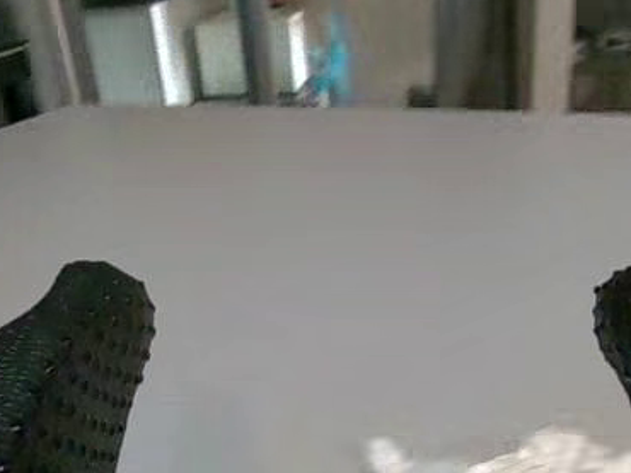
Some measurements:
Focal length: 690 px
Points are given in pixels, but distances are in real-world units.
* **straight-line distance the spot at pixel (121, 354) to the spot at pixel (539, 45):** 1157 mm
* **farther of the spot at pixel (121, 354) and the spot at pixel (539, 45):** the spot at pixel (539, 45)
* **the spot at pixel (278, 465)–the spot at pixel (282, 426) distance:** 17 mm
